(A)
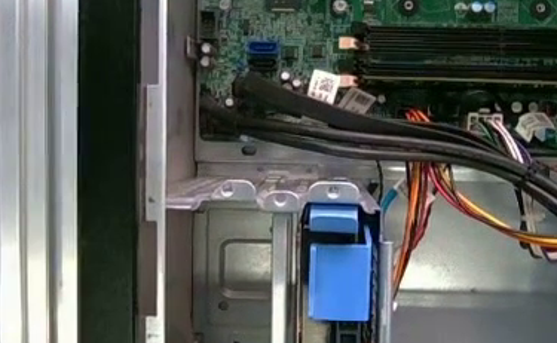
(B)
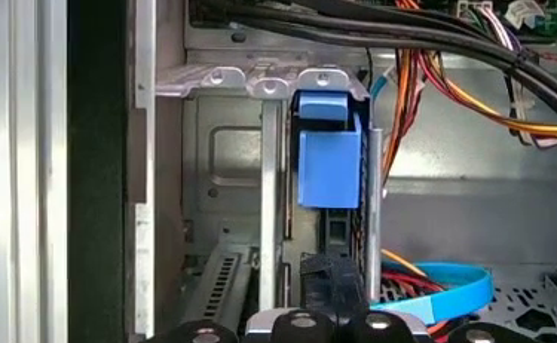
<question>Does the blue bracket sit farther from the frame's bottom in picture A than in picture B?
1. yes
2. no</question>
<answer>2</answer>
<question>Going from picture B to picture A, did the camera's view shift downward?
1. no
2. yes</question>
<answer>1</answer>
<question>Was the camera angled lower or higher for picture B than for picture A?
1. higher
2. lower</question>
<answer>2</answer>
